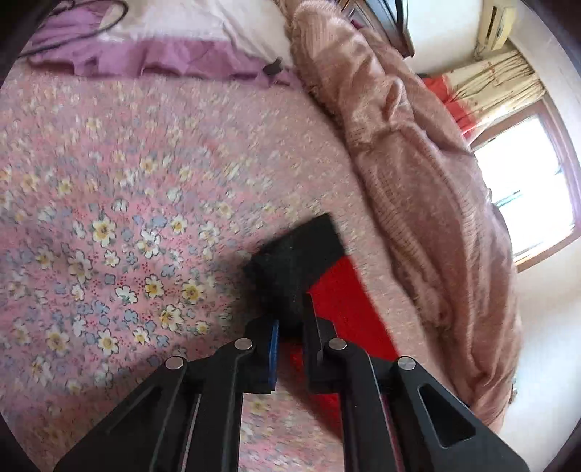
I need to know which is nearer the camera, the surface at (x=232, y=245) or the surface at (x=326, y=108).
surface at (x=232, y=245)
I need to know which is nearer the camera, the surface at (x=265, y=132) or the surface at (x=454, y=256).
surface at (x=265, y=132)
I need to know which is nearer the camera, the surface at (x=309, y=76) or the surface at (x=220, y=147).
surface at (x=220, y=147)
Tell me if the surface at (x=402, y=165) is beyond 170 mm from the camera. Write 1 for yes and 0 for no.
1
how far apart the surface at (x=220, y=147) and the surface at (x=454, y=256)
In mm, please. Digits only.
283
